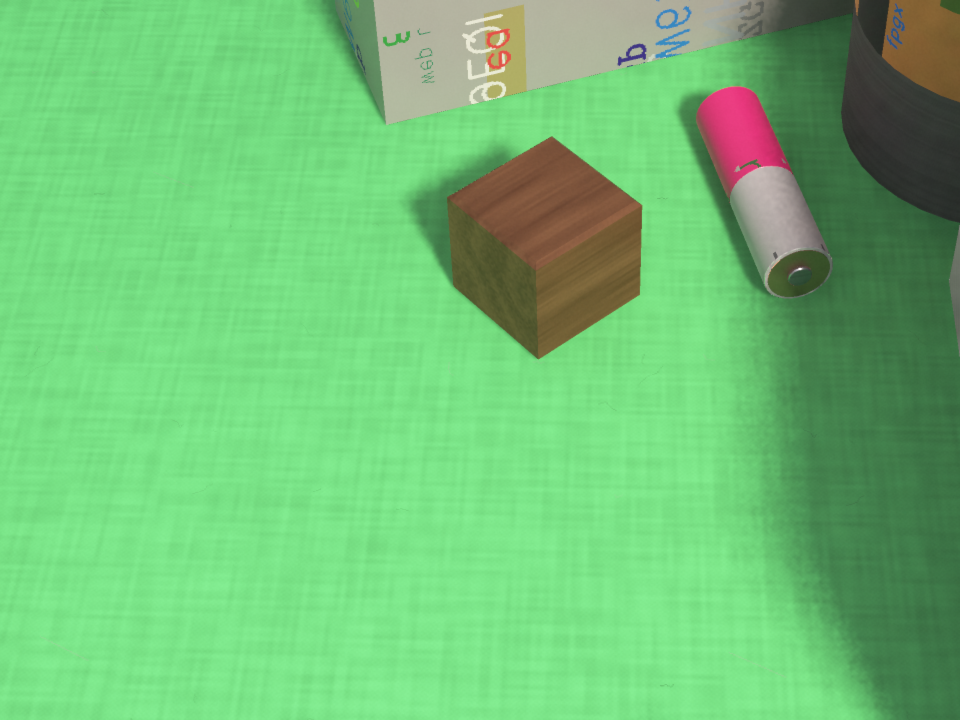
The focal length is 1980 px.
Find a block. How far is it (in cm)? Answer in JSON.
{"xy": [545, 246], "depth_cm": 47.9}
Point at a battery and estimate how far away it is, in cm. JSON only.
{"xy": [763, 193], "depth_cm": 51.3}
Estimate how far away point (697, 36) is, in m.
0.575
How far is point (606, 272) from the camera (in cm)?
49.6
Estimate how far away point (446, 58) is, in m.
0.552
